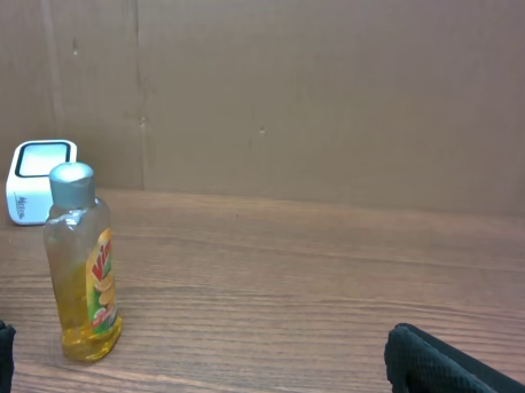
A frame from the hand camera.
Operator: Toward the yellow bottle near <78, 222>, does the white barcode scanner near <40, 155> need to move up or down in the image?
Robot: down
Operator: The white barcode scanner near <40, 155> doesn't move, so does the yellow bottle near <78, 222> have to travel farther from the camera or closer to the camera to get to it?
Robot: farther
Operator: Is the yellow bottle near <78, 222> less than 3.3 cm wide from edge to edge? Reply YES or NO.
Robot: NO
